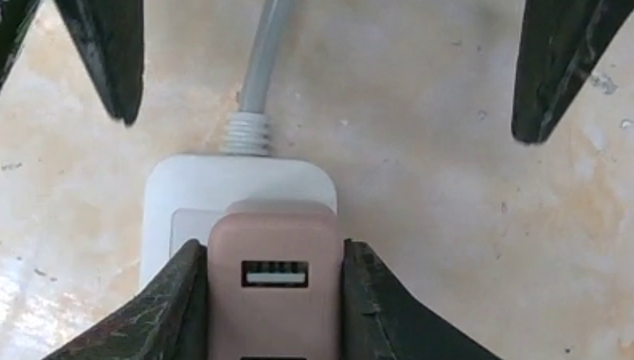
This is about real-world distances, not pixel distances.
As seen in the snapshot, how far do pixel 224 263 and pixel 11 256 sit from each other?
10.0 centimetres

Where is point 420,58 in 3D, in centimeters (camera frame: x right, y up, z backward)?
(3.1, 3.6, -20.7)

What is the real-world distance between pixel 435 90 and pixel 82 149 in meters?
0.105

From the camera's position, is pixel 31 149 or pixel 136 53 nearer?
pixel 136 53

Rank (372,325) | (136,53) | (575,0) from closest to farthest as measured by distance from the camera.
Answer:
1. (372,325)
2. (575,0)
3. (136,53)

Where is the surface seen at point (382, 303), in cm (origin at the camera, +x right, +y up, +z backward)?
(1.0, -1.9, -10.6)

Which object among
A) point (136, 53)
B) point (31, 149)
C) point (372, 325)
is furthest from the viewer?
point (31, 149)

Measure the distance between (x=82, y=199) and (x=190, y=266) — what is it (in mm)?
88

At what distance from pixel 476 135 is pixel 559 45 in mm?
80

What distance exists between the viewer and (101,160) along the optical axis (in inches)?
7.85

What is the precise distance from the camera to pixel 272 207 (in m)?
0.146

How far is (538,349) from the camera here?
21.2 cm

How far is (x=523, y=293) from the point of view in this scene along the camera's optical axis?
0.211 meters

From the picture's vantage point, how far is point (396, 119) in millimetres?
207

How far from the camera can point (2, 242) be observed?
198 mm

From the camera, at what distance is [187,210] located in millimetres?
171

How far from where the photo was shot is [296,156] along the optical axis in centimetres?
20.4

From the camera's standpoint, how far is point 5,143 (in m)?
0.197

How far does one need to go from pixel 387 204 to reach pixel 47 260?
3.97 inches

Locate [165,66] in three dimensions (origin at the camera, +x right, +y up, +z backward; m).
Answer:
(-0.044, 0.033, -0.200)

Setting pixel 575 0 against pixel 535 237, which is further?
pixel 535 237

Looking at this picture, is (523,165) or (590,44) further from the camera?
(523,165)

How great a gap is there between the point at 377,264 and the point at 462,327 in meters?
0.094
